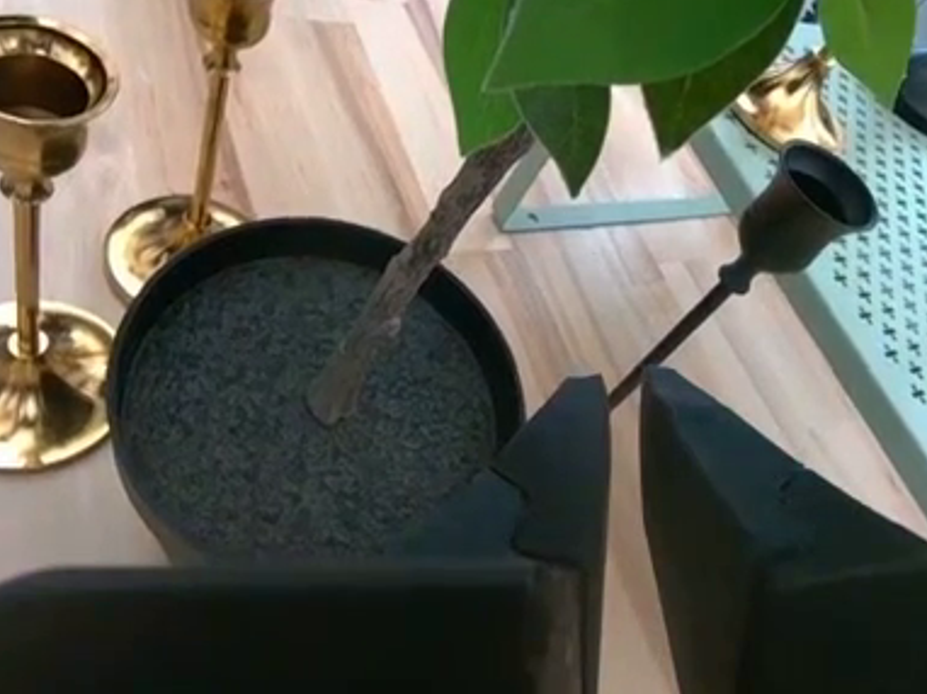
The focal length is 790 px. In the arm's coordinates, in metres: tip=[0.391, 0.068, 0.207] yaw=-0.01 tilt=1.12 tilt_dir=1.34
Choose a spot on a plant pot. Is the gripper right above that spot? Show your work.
Plant pot: at (256, 484)
Where the gripper would land: (629, 399)
Error right in the image ≈ -0.038 m
Error up in the image ≈ 0.039 m (measured parallel to the ground, though from here the point appears below the landing spot)
Image right, in the arm's axes = (cos(yaw), sin(yaw)) = (cos(-0.01), sin(-0.01)) = (1.000, -0.010)
Image up, in the arm's axes = (-sin(yaw), cos(yaw)) = (0.010, 1.000)
Move = error right × image right + error up × image up = -0.038 × (1.000, -0.010) + 0.039 × (0.010, 1.000) = (-0.038, 0.039) m
New position = tip + move = (0.391, 0.068) + (-0.038, 0.039) = (0.353, 0.107) m
Length of the move = √((-0.038)² + 0.039²) = 0.054 m
Lined up (within 0.02 m)? 0.054 ≥ 0.02, so no
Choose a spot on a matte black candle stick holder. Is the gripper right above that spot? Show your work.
Matte black candle stick holder: at (811, 209)
Where the gripper would land: (629, 399)
Error right in the image ≈ 0.075 m
Error up in the image ≈ 0.091 m
Image right, in the arm's axes = (cos(yaw), sin(yaw)) = (cos(-0.01), sin(-0.01)) = (1.000, -0.010)
Image up, in the arm's axes = (-sin(yaw), cos(yaw)) = (0.010, 1.000)
Move = error right × image right + error up × image up = 0.075 × (1.000, -0.010) + 0.091 × (0.010, 1.000) = (0.076, 0.090) m
New position = tip + move = (0.391, 0.068) + (0.076, 0.090) = (0.467, 0.158) m
Length of the move = √(0.076² + 0.090²) = 0.118 m
Lined up (within 0.02 m)? 0.118 ≥ 0.02, so no
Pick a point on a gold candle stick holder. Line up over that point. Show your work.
Gold candle stick holder: at (13, 367)
Where the gripper would land: (629, 399)
Error right in the image ≈ -0.125 m
Error up in the image ≈ 0.095 m
Image right, in the arm's axes = (cos(yaw), sin(yaw)) = (cos(-0.01), sin(-0.01)) = (1.000, -0.010)
Image up, in the arm's axes = (-sin(yaw), cos(yaw)) = (0.010, 1.000)
Move = error right × image right + error up × image up = -0.125 × (1.000, -0.010) + 0.095 × (0.010, 1.000) = (-0.124, 0.096) m
New position = tip + move = (0.391, 0.068) + (-0.124, 0.096) = (0.267, 0.164) m
Length of the move = √((-0.124)² + 0.096²) = 0.157 m
Already lined up (within 0.02 m)? 0.157 ≥ 0.02, so no
